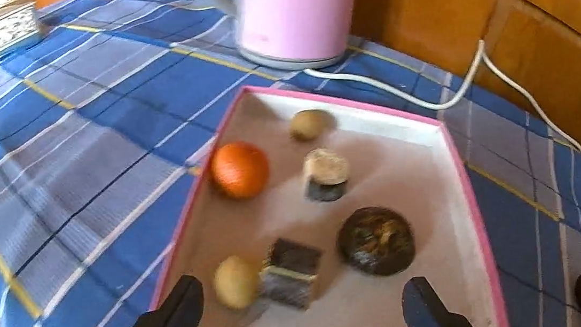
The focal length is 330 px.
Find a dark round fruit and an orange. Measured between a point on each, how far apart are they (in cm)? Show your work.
Dark round fruit: at (376, 241), depth ≈ 18.6 cm
Orange: at (238, 169), depth ≈ 20.3 cm
Difference across the image ≈ 9.3 cm
Depth difference = 20.3 - 18.6 = 1.7 cm
Total distance = √(difference across the image² + depth difference²) = √(9.3² + 1.7²) = 9.5 cm
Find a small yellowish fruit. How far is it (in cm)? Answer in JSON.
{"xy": [311, 124], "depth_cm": 26.6}
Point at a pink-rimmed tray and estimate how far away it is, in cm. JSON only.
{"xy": [470, 205], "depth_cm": 21.7}
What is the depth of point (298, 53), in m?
0.35
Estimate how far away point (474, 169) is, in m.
0.30
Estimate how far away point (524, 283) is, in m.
0.21
